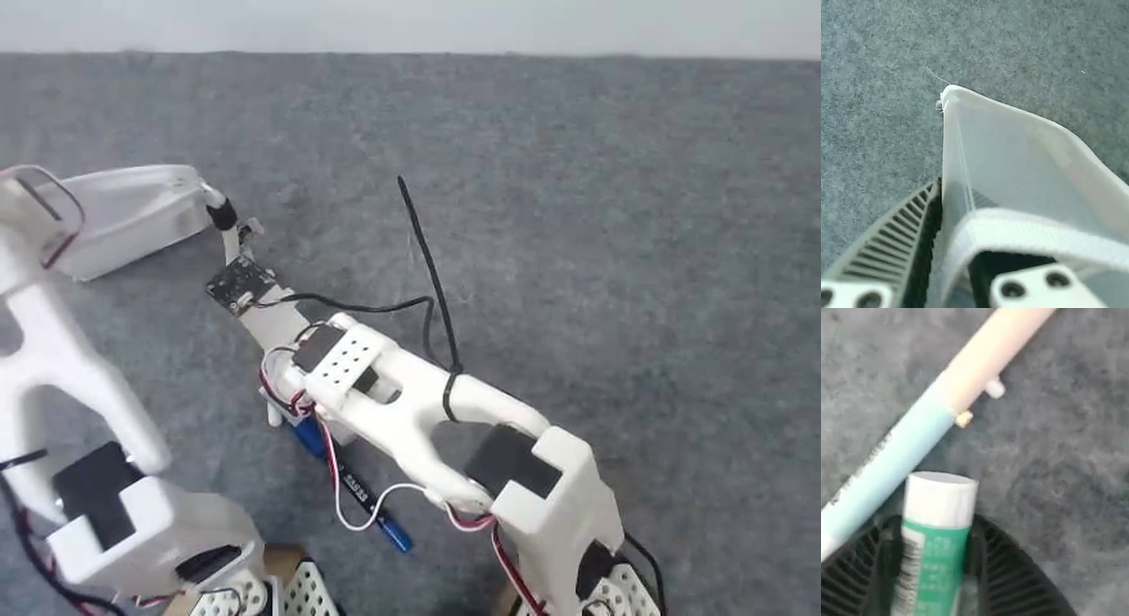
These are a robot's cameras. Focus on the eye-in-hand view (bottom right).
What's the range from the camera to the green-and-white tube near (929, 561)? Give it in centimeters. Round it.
11 cm

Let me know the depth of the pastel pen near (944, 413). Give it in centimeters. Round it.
11 cm

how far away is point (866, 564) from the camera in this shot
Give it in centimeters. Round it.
10 cm

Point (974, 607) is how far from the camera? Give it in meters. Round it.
0.12 m

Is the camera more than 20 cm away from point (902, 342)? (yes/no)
no

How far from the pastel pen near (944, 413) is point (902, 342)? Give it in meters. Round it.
0.03 m

